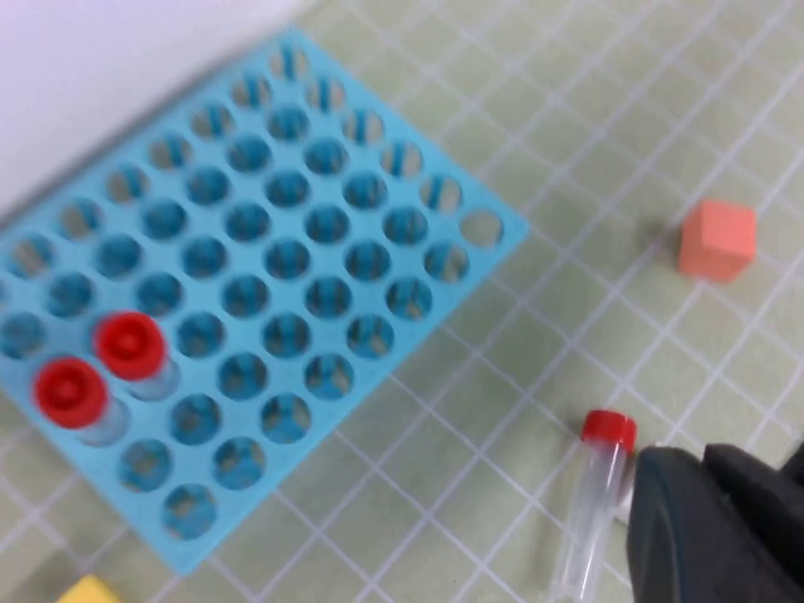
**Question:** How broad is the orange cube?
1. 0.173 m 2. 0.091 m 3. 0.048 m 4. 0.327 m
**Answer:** 3.

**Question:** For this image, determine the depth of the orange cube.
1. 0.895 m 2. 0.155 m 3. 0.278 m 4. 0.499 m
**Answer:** 4.

